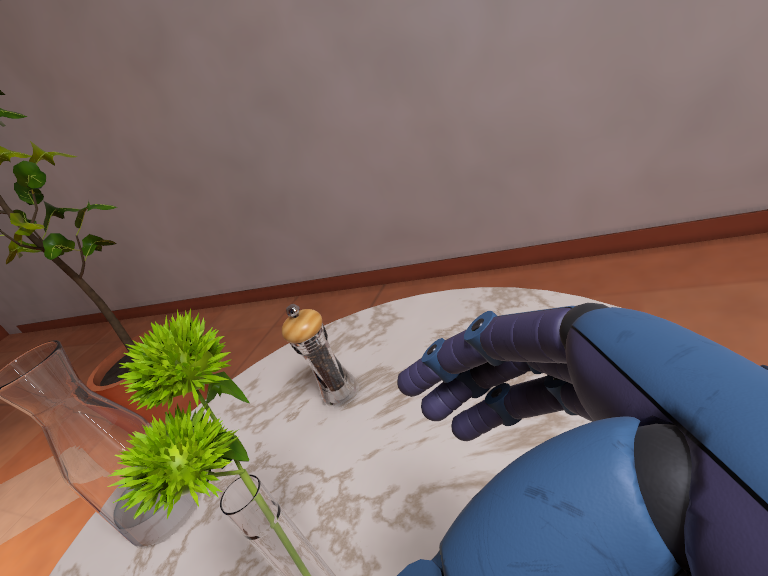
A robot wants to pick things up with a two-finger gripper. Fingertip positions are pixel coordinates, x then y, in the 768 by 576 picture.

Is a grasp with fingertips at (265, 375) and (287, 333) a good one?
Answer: No

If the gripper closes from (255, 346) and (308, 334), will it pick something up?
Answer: No

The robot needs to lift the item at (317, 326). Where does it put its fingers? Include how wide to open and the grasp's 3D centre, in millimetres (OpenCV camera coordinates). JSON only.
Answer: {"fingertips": [[275, 334], [329, 322]], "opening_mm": 79, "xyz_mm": [-102, 50, 579]}

